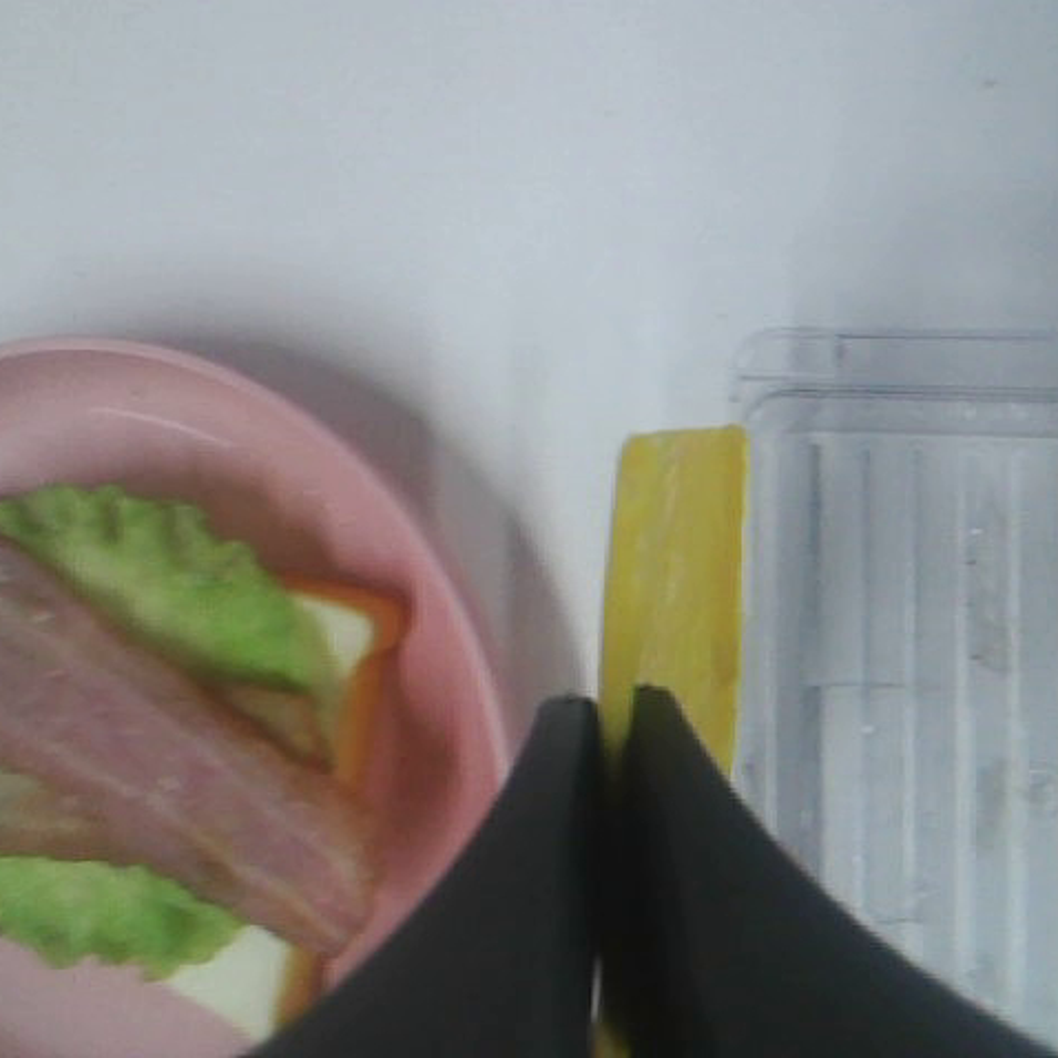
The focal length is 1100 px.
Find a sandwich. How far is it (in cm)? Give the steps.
Pixel: (127, 713)
Edges: (45, 960), (205, 524)
Size in the image = √((205 - 45)² + (960 - 524)²) = 464 px
Physical size ≈ 11.3 cm
Distance from the camera = focal length × physical size / size in the image = 1100 × 11.3 / 464 = 26.8 cm
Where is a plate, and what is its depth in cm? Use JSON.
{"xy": [18, 417], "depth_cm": 27.8}
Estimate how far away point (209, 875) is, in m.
0.253
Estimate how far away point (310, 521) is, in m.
0.273
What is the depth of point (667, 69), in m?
0.262
